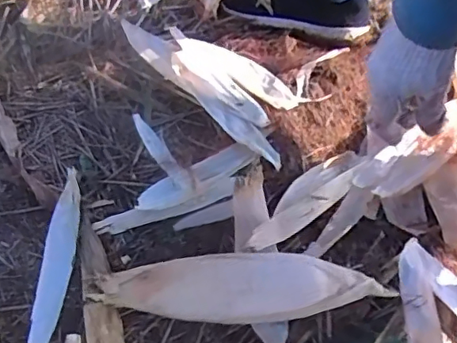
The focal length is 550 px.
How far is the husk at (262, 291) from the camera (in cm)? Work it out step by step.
Edge pixels: (87, 295), (385, 286)
Physical size ≈ 31.4 cm
Size in the image = √((385 − 87)² + (295 − 286)²) = 298 px
Distance from the camera = focal length × physical size ÷ size in the image = 550 × 31.4 ÷ 298 = 58.0 cm
